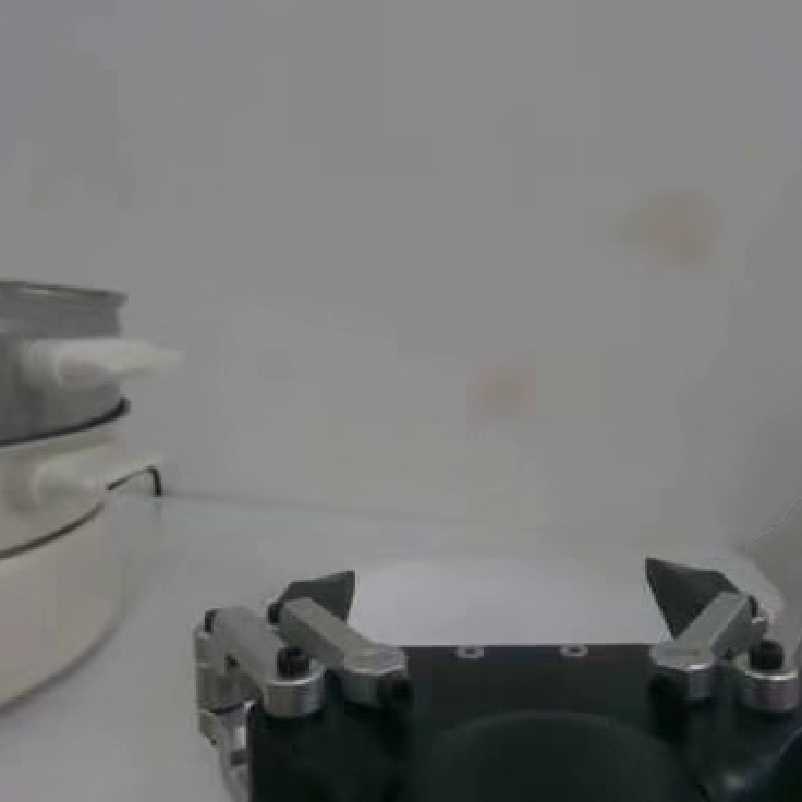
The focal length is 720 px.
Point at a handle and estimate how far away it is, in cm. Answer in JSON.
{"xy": [81, 362], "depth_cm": 36.1}
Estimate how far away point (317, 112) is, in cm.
72.1
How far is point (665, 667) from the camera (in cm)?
15.3
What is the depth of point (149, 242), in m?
0.746
